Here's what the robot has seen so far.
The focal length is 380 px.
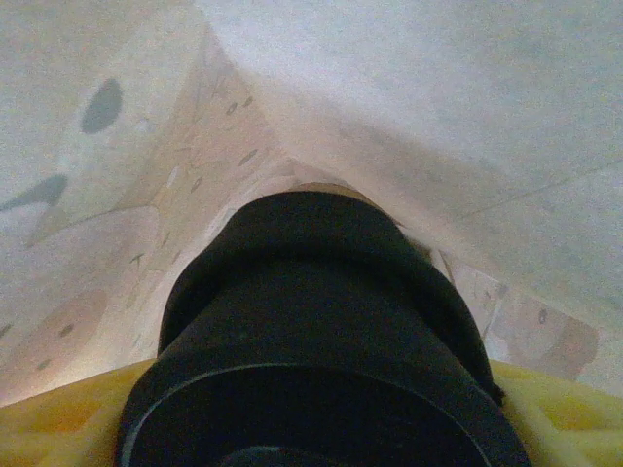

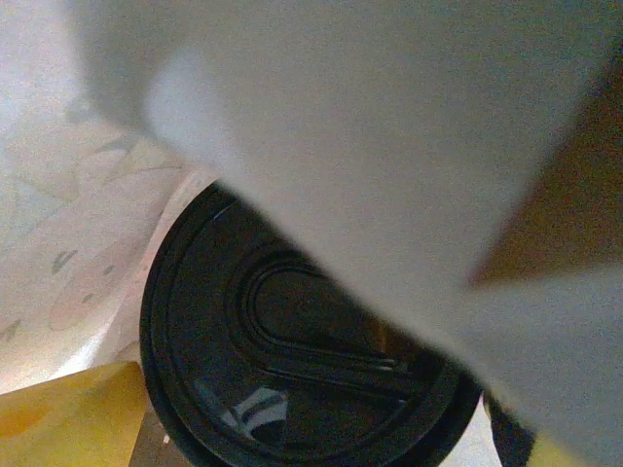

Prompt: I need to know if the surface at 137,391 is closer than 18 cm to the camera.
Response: Yep

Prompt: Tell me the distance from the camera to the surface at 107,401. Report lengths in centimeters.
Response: 8 cm

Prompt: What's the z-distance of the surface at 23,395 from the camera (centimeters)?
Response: 7 cm

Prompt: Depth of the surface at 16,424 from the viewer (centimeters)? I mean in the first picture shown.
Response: 6 cm

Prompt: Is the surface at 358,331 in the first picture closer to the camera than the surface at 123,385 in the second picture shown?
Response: Yep

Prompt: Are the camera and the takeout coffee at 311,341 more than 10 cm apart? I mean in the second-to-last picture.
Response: Nope

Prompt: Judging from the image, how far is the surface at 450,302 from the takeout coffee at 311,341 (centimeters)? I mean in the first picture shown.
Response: 3 cm

